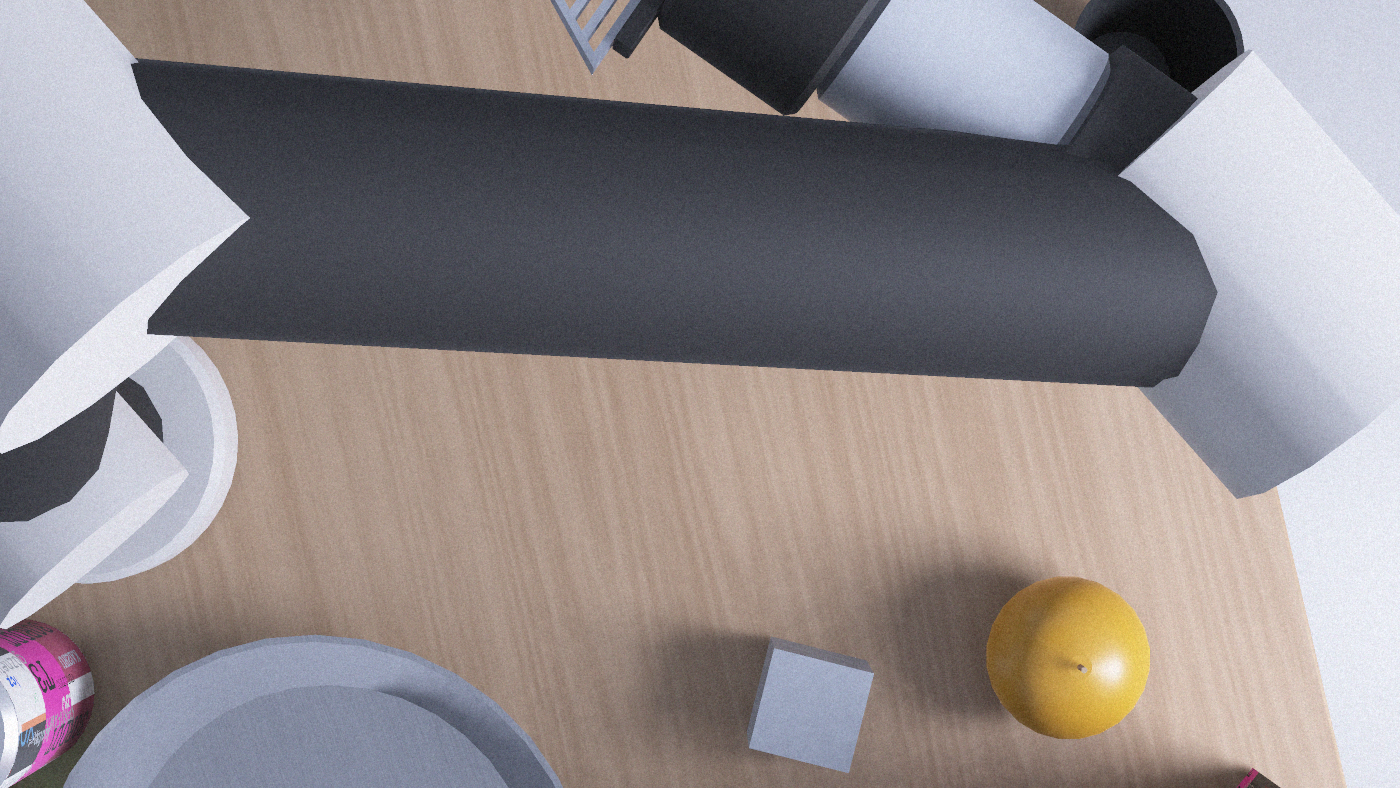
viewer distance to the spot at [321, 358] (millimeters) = 1018
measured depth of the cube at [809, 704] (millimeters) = 976
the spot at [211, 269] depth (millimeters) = 572
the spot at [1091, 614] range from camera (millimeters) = 961
